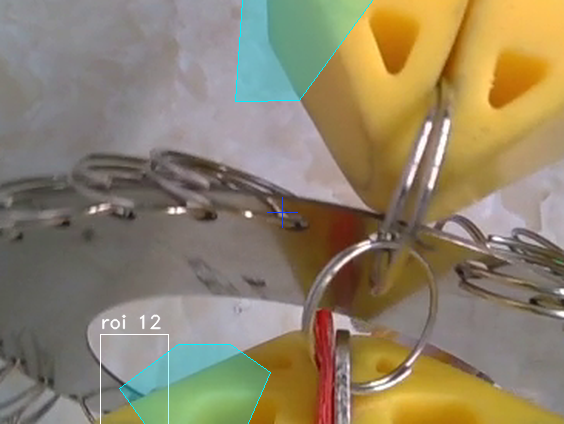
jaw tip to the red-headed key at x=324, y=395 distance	26 millimeters
